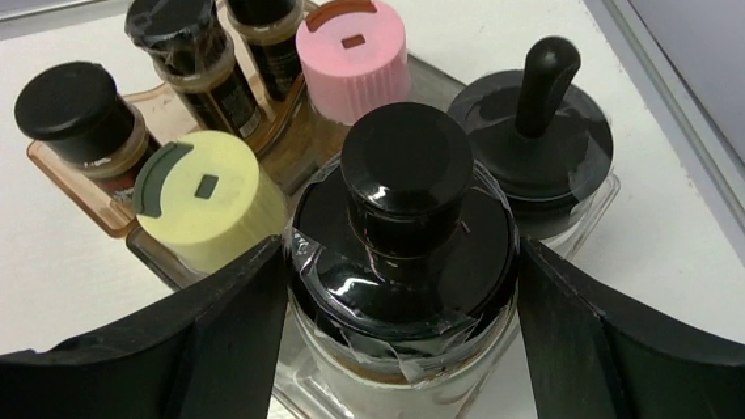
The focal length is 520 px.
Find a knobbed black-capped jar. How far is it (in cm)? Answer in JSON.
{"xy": [403, 241], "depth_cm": 10.8}
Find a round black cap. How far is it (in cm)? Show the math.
Location: (72, 108)
Opposite edges: (47, 71), (98, 159)
Size in the image = √((98 - 47)² + (159 - 71)²) = 102 px
True size ≈ 4.3 cm
Distance from the camera = focal length × true size / size in the image = 520 × 4.3 / 102 = 21.9 cm
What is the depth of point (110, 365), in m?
0.061
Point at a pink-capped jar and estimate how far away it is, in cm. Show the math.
Location: (351, 41)
Opposite edges: (306, 84), (407, 68)
Size in the image = √((407 - 306)² + (84 - 68)²) = 102 px
True size ≈ 4.3 cm
Distance from the camera = focal length × true size / size in the image = 520 × 4.3 / 102 = 21.9 cm
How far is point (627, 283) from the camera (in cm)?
26.8
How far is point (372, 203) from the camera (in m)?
0.097
